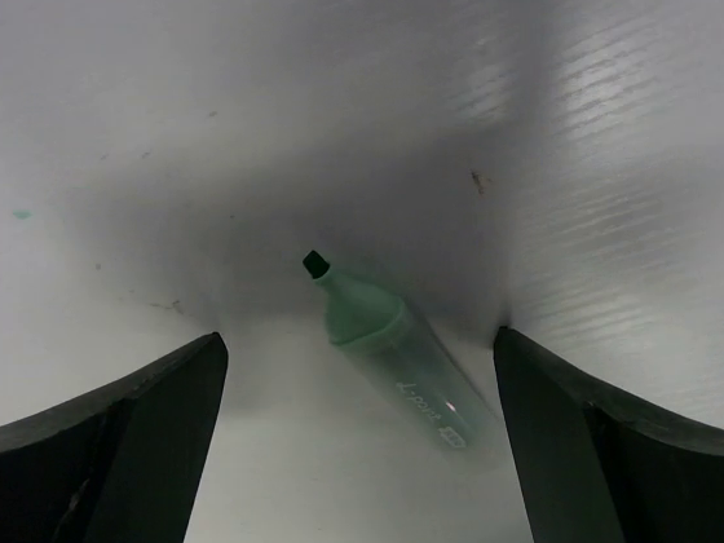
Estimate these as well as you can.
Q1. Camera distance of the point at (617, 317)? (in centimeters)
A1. The depth is 14.5 cm.

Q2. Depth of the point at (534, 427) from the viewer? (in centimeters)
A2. 11.0 cm or so.

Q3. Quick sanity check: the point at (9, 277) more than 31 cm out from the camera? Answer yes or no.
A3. No.

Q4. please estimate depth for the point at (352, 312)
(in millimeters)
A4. 146 mm, roughly.

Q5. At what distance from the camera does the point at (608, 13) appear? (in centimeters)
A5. Maybe 9.5 cm.

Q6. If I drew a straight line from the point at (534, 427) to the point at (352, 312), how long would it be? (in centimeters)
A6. Around 5.9 cm, point to point.

